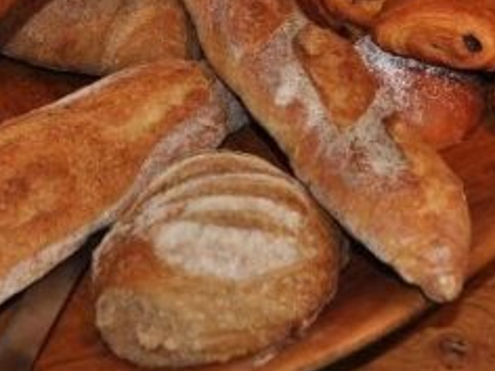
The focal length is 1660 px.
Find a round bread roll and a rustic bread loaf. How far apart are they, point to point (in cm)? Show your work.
Round bread roll: at (214, 263), depth ≈ 86.0 cm
Rustic bread loaf: at (326, 116), depth ≈ 92.8 cm
Offset in the image plane ≈ 9.6 cm
Depth offset = 92.8 − 86.0 = 6.8 cm
Total distance = √(offset in the image plane² + depth offset²) = √(9.6² + 6.8²) = 11.8 cm
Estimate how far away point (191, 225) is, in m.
0.873
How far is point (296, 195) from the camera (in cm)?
90.3
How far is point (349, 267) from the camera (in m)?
0.915
